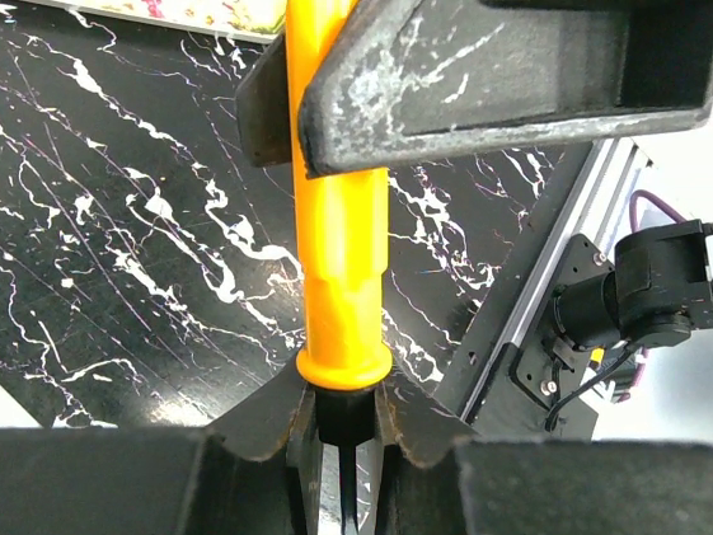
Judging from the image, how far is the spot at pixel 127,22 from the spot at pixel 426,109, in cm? approximately 40.6 cm
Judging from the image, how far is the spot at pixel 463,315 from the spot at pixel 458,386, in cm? approximately 6.3 cm
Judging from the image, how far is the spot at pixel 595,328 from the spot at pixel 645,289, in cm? approximately 9.3 cm
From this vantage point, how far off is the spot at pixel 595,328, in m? approximately 0.444 m
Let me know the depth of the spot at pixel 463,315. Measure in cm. approximately 44.3 cm
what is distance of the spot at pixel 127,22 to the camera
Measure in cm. approximately 38.9 cm
